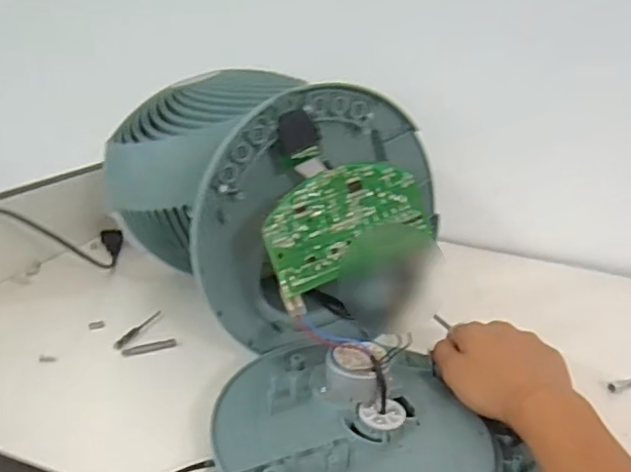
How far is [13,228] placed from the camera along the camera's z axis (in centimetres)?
64.4

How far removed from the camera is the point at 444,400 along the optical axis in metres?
0.47

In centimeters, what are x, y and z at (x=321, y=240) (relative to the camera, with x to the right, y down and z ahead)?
(0.4, 0.4, 46.4)

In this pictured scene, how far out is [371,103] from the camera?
1.729 feet

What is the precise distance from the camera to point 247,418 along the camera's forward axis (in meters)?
0.43

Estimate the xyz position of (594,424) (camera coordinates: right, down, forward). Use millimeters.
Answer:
(184, 124, 400)

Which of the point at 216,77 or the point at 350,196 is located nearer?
the point at 350,196

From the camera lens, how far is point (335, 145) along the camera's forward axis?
608 mm

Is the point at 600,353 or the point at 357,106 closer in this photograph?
the point at 357,106

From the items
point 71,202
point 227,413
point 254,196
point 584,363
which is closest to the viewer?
point 227,413

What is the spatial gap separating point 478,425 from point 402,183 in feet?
0.64

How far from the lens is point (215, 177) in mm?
472

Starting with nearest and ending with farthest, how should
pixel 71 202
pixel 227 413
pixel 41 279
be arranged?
1. pixel 227 413
2. pixel 41 279
3. pixel 71 202

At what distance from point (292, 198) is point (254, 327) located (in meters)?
0.14

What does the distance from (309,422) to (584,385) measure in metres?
0.27

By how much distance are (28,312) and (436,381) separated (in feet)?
1.29

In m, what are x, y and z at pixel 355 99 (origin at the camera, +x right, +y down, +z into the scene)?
(0.034, -0.117, 0.516)

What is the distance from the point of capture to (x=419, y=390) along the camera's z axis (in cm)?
47.9

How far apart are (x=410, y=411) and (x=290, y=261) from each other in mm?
145

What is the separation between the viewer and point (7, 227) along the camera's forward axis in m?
0.64

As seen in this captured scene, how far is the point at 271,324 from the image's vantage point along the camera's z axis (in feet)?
1.80

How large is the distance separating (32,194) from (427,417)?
19.18 inches

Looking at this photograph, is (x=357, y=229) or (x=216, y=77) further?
(x=216, y=77)
